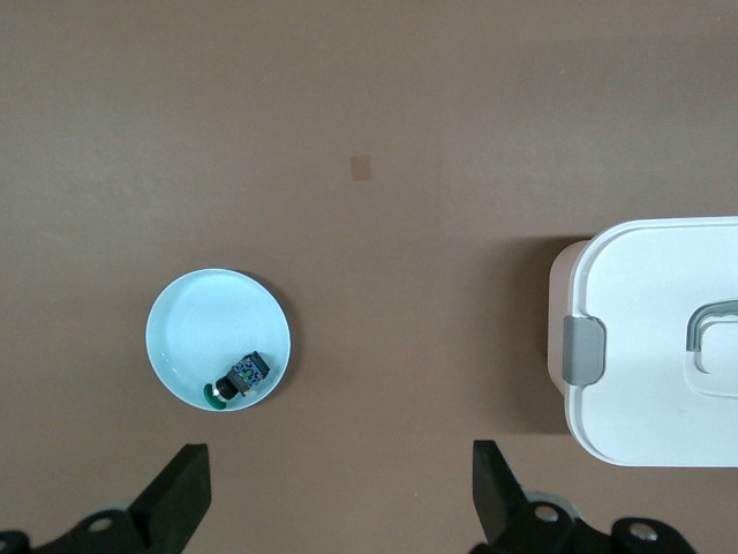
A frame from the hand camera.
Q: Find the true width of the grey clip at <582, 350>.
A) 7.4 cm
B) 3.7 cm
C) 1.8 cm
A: B
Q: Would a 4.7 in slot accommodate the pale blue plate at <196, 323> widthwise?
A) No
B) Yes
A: A
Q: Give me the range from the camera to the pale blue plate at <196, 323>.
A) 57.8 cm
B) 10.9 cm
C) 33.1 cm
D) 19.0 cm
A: A
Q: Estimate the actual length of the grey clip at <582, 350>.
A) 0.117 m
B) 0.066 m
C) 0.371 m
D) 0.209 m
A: B
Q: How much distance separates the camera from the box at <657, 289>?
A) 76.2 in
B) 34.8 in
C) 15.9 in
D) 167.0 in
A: C
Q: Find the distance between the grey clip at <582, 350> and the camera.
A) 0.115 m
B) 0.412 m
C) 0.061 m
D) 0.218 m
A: B
